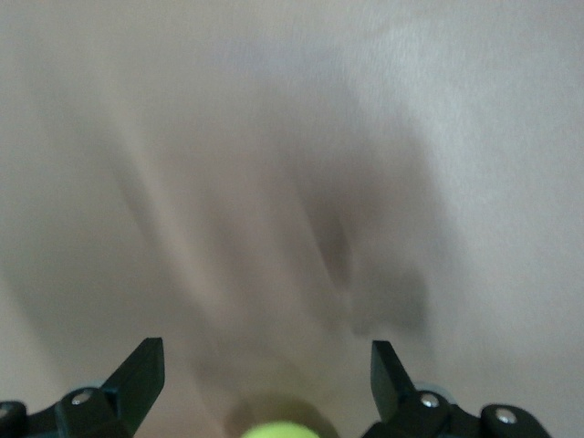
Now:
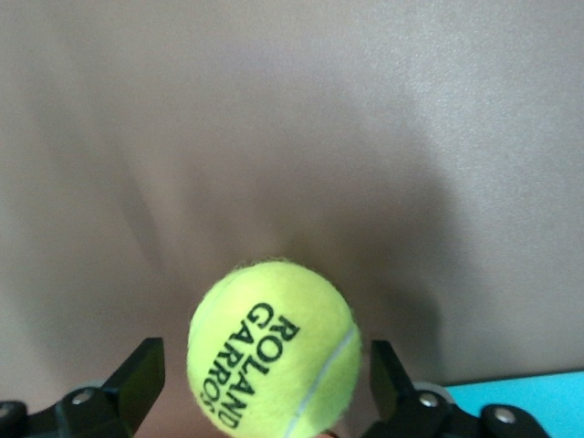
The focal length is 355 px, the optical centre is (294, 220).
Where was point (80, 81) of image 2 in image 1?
[85, 274]
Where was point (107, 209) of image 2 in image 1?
[107, 370]
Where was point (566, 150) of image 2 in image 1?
[465, 371]
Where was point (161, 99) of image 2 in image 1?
[154, 297]
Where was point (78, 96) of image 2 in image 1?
[83, 285]
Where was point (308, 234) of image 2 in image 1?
[273, 406]
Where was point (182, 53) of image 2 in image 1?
[171, 267]
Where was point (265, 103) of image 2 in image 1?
[238, 312]
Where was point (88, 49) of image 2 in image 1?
[92, 252]
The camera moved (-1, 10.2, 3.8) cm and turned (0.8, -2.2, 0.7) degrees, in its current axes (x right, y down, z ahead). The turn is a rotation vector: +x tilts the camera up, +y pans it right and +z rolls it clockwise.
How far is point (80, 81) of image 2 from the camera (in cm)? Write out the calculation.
Match in image 1: (85, 274)
Lens distortion: small
Corrected for the turn = (85, 274) rotated by (-0.8, 2.2, -0.7) degrees = (103, 280)
Shift in y = 280 - 81 = 199 px
Pixels from centre = 280 - 220 = 60 px
Depth = (focal length * move down - pixels from centre * move ahead) / shift = (355 * 10.2 - 60 * 3.8) / 199 = (3621 - 228) / 199 = 3393 / 199 = 17.1 cm
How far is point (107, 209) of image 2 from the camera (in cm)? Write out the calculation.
Match in image 1: (107, 370)
Lens distortion: small
Corrected for the turn = (107, 370) rotated by (-0.8, 2.2, -0.7) degrees = (125, 375)
Shift in y = 375 - 209 = 166 px
Pixels from centre = 375 - 220 = 155 px
Depth = (focal length * move down - pixels from centre * move ahead) / shift = (355 * 10.2 - 155 * 3.8) / 166 = (3621 - 589) / 166 = 3032 / 166 = 18.3 cm
